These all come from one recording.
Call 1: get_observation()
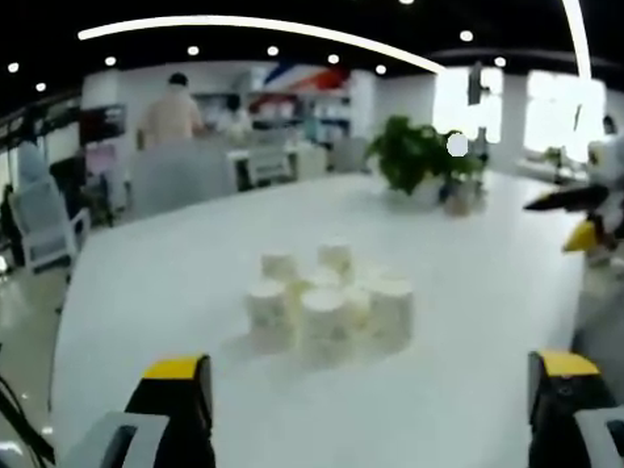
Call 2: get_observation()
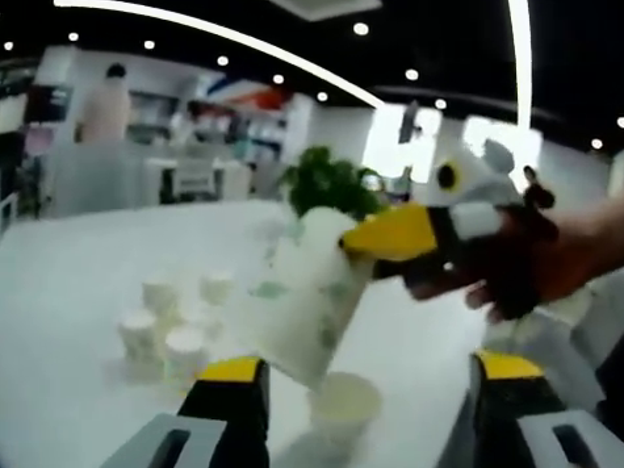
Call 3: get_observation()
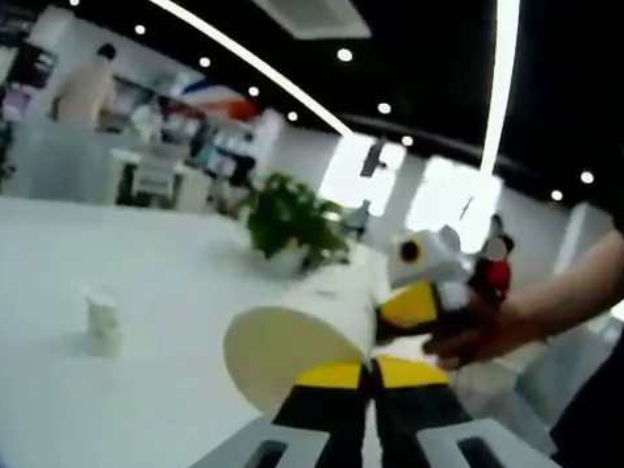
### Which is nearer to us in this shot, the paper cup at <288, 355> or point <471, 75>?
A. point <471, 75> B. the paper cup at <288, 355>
B

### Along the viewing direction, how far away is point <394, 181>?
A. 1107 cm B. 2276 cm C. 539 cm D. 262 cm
C

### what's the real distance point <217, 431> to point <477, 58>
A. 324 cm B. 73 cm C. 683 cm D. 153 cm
A

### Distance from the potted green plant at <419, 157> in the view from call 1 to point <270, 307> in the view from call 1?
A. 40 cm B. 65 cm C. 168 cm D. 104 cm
B

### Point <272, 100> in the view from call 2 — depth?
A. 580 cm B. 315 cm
A

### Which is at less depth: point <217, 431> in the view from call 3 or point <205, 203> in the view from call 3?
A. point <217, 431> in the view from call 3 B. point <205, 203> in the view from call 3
A

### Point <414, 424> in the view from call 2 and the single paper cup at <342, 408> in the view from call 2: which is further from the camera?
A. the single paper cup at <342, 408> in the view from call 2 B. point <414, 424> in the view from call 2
B

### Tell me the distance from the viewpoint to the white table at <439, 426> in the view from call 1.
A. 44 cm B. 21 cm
B

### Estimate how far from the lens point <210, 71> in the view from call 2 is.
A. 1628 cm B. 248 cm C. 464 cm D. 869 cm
C

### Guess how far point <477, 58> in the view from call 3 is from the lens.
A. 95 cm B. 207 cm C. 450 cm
B

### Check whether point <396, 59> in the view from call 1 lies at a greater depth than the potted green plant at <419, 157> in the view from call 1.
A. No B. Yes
B

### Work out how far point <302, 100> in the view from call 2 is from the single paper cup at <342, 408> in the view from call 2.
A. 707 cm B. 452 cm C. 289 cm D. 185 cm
A

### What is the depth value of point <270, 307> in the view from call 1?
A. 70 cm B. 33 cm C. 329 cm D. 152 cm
B

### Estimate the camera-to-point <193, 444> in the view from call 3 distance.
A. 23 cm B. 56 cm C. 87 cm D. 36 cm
A

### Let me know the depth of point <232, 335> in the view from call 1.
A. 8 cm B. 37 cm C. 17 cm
B

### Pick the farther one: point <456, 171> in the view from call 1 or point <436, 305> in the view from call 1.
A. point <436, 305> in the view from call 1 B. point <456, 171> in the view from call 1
B

